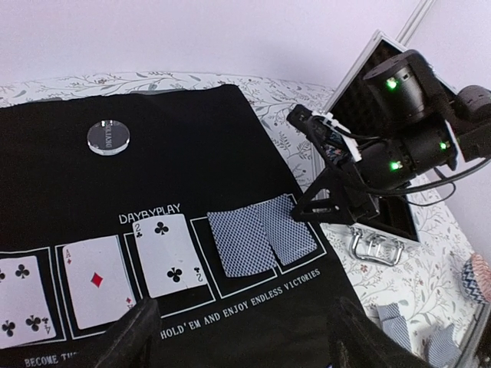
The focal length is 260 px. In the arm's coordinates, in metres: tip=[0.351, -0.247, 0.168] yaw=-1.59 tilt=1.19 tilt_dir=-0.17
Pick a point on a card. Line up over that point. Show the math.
Card: at (101, 294)
Spot straight below the gripper: (184, 342)
Error right in the image: about -0.084 m
Error up in the image: about 0.031 m
Image right, in the arm's axes = (cos(yaw), sin(yaw)) = (cos(-1.59), sin(-1.59)) = (-0.019, -1.000)
Image up, in the arm's axes = (-sin(yaw), cos(yaw)) = (1.000, -0.019)
Move = error right * image right + error up * image up = -0.084 * (-0.019, -1.000) + 0.031 * (1.000, -0.019) = (0.033, 0.083) m
New position = tip + move = (0.351, -0.247) + (0.033, 0.083) = (0.384, -0.164) m
Length of the move = sqrt(0.033^2 + 0.083^2) = 0.089 m
Lined up before moving (within 0.02 m)? 0.089 >= 0.02, so no
